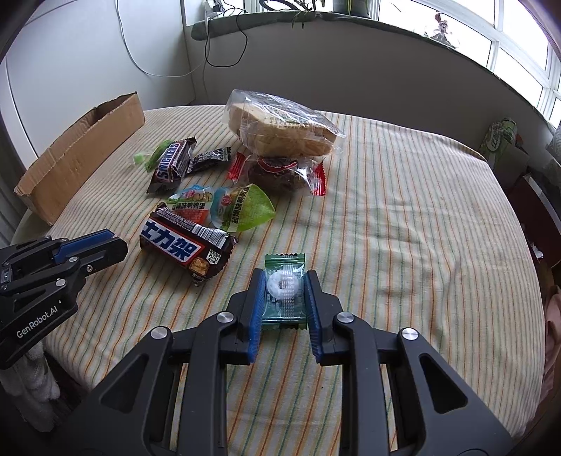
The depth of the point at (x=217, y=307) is 5 in.
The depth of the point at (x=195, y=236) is 5 in.
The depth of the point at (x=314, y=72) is 22 in.
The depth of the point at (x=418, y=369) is 2 in.
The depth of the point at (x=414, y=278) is 5 in.
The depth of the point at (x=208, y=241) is 5 in.
